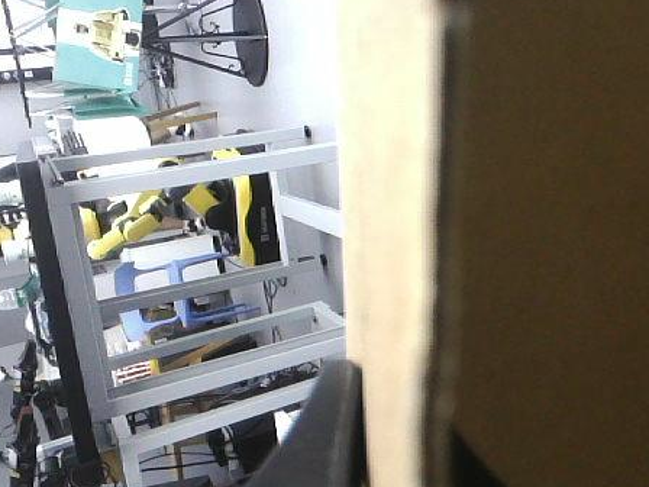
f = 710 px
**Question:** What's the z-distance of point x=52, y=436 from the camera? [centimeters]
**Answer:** 205.5 cm

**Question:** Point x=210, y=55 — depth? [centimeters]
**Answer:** 357.0 cm

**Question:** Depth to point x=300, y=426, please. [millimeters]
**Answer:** 94 mm

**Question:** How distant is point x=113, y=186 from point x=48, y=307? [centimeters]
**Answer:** 31.1 cm

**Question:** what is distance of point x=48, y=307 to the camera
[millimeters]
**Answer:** 1681 mm

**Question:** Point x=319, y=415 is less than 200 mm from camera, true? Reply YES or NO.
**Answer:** YES

